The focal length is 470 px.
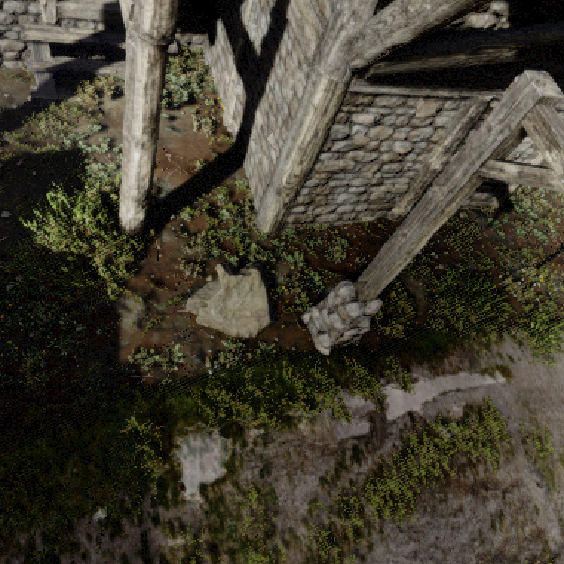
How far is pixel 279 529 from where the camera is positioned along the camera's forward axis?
5988mm

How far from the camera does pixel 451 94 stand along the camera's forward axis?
6.94 meters

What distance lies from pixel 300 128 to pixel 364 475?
500 centimetres

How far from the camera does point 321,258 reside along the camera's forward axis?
8.61 m

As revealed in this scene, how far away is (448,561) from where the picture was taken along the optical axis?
6.10 m

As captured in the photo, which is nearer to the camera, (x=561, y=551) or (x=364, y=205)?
(x=561, y=551)

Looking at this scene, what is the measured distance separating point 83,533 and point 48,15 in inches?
357

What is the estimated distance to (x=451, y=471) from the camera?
6.69m

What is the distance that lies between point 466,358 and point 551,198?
5335mm

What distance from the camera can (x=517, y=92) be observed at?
407cm

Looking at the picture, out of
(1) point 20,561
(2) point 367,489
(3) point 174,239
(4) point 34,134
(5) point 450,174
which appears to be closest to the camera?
(5) point 450,174

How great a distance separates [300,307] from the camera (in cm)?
792

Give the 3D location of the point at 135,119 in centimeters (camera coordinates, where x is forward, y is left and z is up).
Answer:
(620, 179, 198)

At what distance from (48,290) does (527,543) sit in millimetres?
8071

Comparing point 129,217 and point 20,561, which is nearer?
point 20,561

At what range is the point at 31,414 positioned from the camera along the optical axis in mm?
6503

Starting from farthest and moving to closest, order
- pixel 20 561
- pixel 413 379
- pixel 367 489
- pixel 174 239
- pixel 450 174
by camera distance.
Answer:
pixel 174 239 > pixel 413 379 > pixel 367 489 > pixel 20 561 > pixel 450 174

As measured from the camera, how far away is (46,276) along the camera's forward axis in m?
7.28

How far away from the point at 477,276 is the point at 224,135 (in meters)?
5.61

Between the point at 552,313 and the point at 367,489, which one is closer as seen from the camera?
the point at 367,489

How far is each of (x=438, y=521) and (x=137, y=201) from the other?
21.0ft

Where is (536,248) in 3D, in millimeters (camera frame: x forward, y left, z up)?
(9794, -5378, 677)

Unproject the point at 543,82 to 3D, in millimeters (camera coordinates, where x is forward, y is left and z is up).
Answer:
(3977, -2187, 1643)
